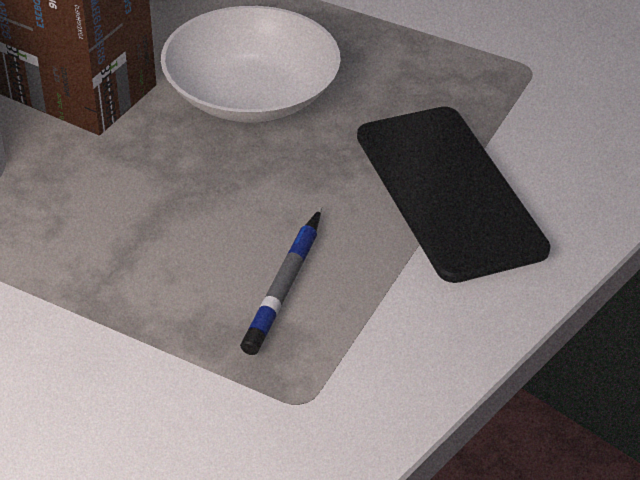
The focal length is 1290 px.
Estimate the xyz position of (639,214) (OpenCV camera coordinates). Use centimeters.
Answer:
(20.2, -1.6, 81.7)

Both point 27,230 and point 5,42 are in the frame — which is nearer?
point 27,230

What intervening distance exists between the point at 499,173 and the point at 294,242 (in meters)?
0.15

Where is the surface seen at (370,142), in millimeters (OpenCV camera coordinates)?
(33, -64, 849)

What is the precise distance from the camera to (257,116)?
2.750ft

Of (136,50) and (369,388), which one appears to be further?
(136,50)

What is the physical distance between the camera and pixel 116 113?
0.87 meters

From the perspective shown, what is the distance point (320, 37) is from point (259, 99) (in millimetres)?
63

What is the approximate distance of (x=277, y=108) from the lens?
83.5cm

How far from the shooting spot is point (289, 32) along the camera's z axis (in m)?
0.92

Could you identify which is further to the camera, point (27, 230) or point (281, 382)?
point (27, 230)

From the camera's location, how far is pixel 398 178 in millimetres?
823

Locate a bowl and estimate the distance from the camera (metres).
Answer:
[250, 62], 0.916 metres

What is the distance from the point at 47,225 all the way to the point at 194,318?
122 millimetres

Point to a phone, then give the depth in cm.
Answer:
(452, 195), 81.3 cm

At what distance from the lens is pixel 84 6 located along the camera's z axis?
0.79m

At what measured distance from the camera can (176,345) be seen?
72.9cm

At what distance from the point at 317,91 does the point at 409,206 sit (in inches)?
4.15

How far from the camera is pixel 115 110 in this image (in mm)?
865
